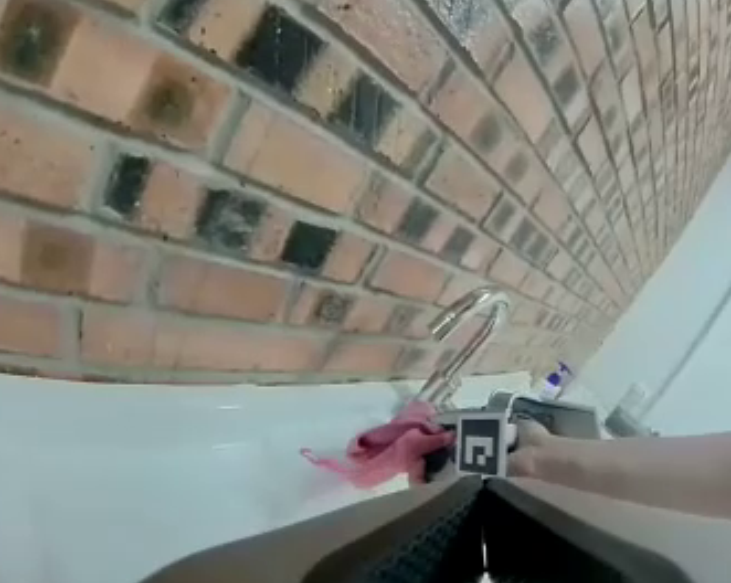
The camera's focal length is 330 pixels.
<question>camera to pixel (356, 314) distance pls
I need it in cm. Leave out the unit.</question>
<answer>39.7</answer>
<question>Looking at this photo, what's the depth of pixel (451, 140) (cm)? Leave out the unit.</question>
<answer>31.2</answer>
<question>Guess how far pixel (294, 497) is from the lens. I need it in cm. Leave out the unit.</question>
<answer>32.9</answer>
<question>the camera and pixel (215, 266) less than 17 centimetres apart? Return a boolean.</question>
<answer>false</answer>
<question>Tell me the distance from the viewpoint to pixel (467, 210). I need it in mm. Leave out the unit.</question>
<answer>381</answer>
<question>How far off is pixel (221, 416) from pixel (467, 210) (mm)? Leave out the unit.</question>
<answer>350</answer>
